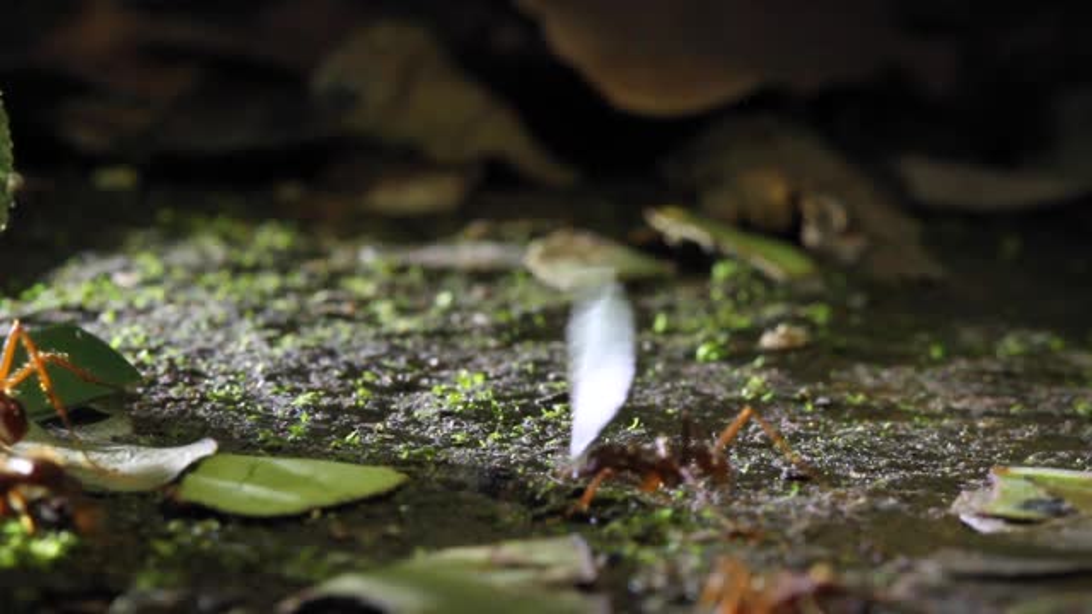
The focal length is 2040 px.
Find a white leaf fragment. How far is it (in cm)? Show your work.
Pixel: (116, 461)
Edge pixels: (14, 449), (214, 452)
Span in the image = sqrt((214 - 14)^2 + (452 - 449)^2) = 200 px
Physical span ≈ 1.1 cm
Depth = focal length * physical span / span in the image = 2040 * 1.1 / 200 = 11.2 cm
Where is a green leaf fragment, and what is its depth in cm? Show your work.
Pixel: (282, 485)
Edge pixels: (180, 486), (405, 480)
Span in the image = sqrt((405 - 180)^2 + (486 - 480)^2) = 225 px
Physical span ≈ 1.2 cm
Depth = focal length * physical span / span in the image = 2040 * 1.2 / 225 = 10.9 cm
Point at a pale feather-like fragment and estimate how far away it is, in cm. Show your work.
Pixel: (599, 360)
Edge pixels: (582, 452), (608, 282)
Span in the image = sqrt((608 - 582)^2 + (452 - 282)^2) = 172 px
Physical span ≈ 1.2 cm
Depth = focal length * physical span / span in the image = 2040 * 1.2 / 172 = 14.2 cm
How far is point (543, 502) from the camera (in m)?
0.11
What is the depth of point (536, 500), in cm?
11.1
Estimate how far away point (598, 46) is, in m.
0.21
